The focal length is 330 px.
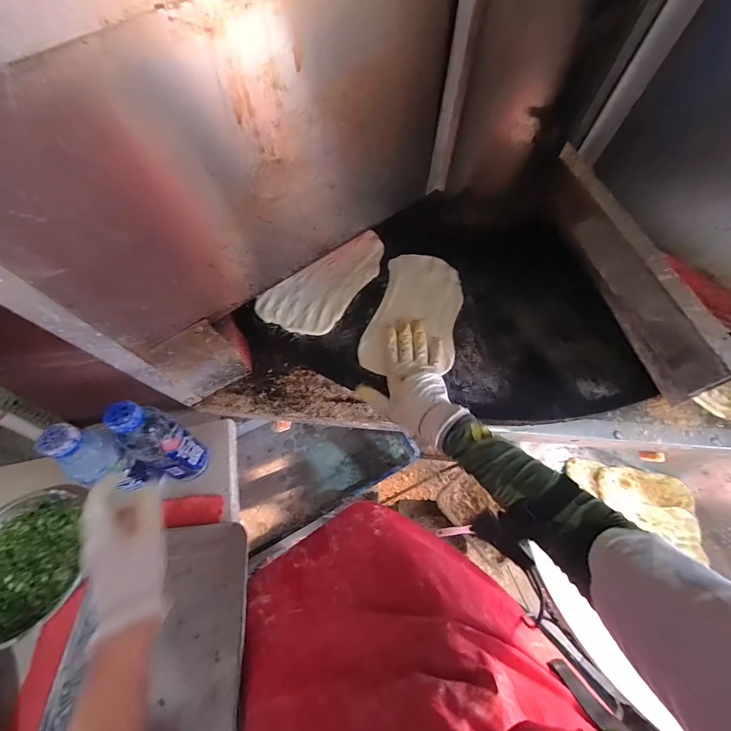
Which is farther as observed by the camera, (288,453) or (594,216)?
(288,453)

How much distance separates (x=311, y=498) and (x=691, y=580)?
0.725 m

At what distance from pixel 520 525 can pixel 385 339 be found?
297 millimetres

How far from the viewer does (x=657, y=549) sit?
27.0 cm

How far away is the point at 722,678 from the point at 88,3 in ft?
1.730

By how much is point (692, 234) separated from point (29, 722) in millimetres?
1116

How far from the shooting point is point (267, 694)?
42.5 cm

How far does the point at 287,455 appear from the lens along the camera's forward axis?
88.3 cm

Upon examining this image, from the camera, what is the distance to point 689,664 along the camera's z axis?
0.207 metres

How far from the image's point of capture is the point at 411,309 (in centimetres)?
55.1

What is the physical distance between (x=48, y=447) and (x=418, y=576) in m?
0.508

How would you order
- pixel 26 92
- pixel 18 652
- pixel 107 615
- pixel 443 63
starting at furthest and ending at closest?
pixel 18 652 → pixel 443 63 → pixel 107 615 → pixel 26 92

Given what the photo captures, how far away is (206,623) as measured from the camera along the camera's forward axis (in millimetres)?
463

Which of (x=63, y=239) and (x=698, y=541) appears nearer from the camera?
(x=63, y=239)

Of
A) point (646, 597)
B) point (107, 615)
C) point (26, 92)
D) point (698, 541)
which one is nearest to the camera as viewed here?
point (26, 92)

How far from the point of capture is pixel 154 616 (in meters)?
0.313

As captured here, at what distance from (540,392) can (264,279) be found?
0.437 m

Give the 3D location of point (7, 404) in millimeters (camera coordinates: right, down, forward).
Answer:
(-1229, 133, 1136)

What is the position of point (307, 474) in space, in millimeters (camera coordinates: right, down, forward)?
(-152, 285, 865)

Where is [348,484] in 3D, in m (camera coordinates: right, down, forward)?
(-0.042, 0.304, 0.847)

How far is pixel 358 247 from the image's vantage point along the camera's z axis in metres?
0.594

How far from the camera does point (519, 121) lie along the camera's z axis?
1.462 ft

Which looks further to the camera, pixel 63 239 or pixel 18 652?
pixel 18 652
